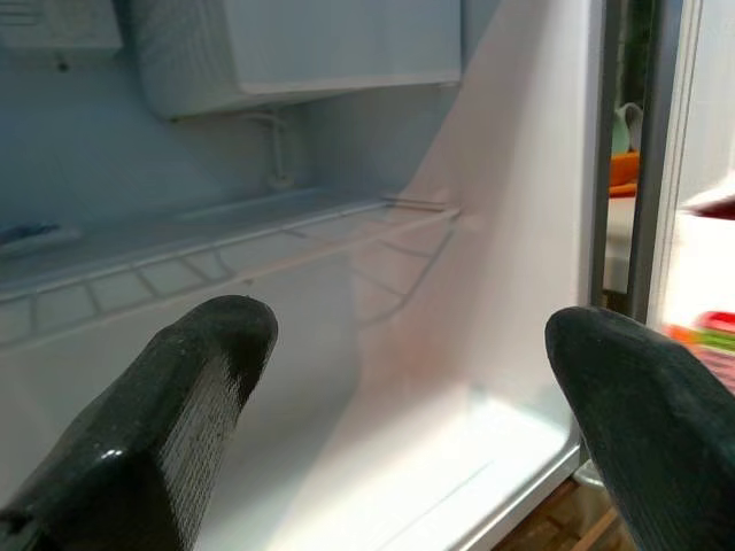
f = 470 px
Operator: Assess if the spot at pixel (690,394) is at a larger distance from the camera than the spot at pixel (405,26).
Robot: No.
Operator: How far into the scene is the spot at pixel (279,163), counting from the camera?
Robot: Close to 488 millimeters.
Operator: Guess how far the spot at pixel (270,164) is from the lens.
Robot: Looks like 483 millimeters.
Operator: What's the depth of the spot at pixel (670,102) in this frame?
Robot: Close to 251 millimeters.
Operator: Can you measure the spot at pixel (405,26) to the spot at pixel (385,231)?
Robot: Roughly 143 millimeters.
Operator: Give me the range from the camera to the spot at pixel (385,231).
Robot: The depth is 365 millimeters.
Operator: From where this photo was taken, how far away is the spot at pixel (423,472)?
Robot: I'd estimate 369 millimeters.
